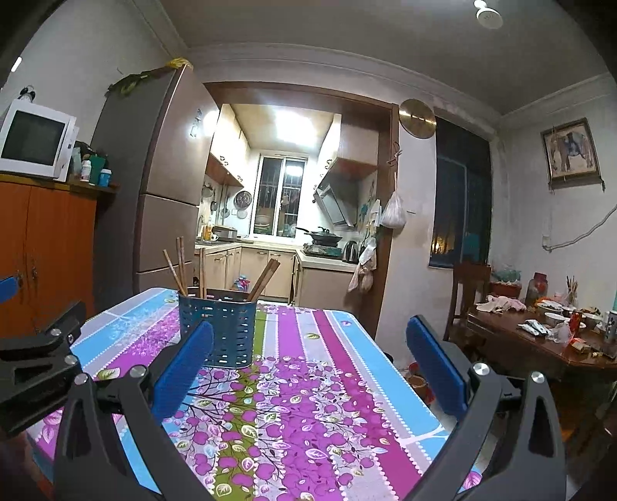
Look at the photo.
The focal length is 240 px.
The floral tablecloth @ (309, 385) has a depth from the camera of 39.3 centimeters.
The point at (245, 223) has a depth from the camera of 368.0 centimeters.
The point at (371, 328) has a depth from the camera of 173.7 centimeters.
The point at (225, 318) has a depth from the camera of 39.4 centimeters.
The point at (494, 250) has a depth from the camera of 181.0 centimeters.
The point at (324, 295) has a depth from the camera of 190.7 centimeters.
